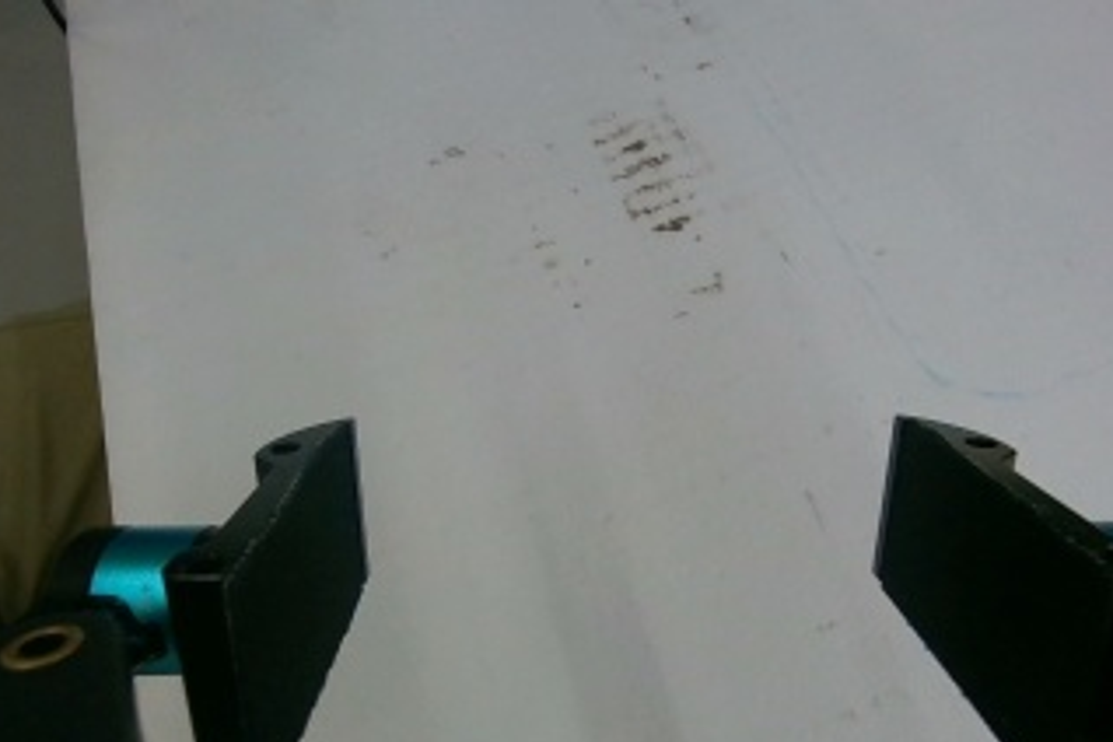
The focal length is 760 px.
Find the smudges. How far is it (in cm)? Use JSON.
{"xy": [649, 176], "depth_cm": 32.9}
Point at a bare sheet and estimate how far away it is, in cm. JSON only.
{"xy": [621, 526], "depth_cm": 26.5}
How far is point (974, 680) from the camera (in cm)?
8.5
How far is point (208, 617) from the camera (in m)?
0.067
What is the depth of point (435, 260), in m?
0.314
